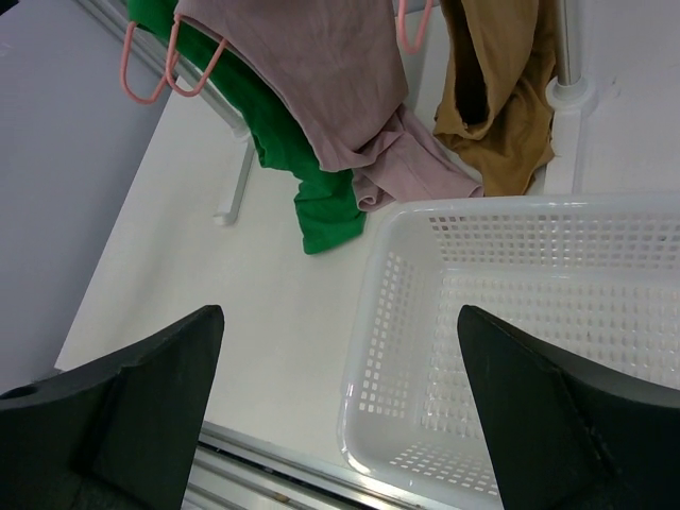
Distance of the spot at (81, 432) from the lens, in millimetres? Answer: about 69 mm
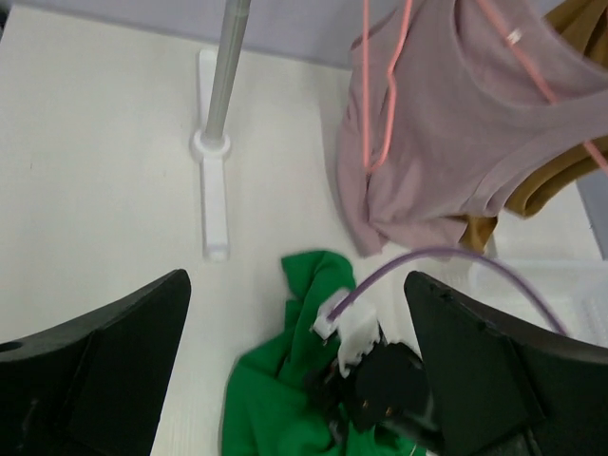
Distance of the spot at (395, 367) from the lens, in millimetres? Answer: about 291 mm
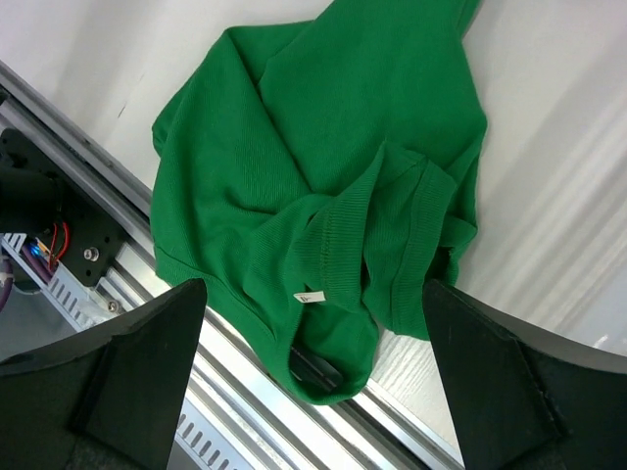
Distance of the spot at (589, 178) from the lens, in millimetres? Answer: about 243 mm
